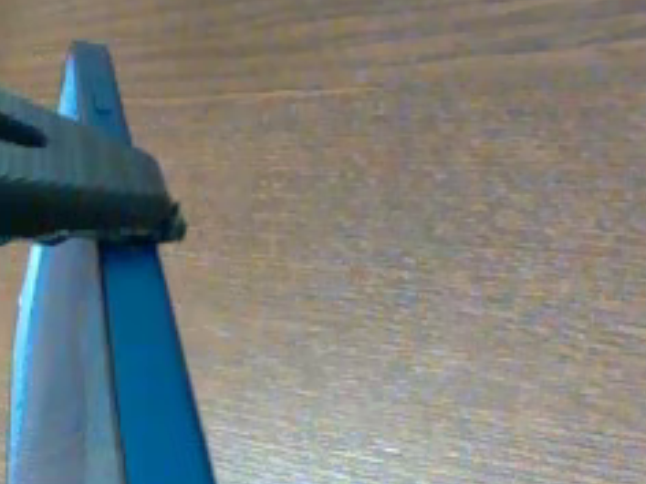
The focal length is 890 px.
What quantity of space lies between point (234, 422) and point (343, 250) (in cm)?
6.9

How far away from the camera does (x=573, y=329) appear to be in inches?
9.18

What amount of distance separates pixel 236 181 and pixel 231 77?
0.036 meters

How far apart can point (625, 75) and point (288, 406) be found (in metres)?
0.131

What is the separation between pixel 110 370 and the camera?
0.269 feet

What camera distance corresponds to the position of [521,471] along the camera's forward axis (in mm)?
238

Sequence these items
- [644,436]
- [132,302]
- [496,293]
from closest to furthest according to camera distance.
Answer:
1. [132,302]
2. [644,436]
3. [496,293]

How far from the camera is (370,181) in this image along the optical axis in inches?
10.58

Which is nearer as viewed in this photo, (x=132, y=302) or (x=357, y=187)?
(x=132, y=302)

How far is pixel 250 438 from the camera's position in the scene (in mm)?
288

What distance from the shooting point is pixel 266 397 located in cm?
28.6

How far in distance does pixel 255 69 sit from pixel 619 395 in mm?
146

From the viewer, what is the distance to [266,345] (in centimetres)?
28.7

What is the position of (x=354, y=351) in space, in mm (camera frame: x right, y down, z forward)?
(8, 32, 268)

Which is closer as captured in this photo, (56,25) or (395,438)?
(395,438)

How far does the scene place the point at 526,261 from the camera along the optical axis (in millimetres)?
241

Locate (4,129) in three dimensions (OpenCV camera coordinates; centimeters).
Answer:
(-3.7, -1.3, 9.8)

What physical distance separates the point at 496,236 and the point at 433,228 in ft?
0.058

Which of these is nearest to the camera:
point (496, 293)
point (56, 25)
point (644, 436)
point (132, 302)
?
point (132, 302)

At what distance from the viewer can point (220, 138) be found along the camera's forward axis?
305 millimetres

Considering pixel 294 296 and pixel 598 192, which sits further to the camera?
pixel 294 296

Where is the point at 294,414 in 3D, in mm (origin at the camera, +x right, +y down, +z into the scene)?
(-10, 53, 279)
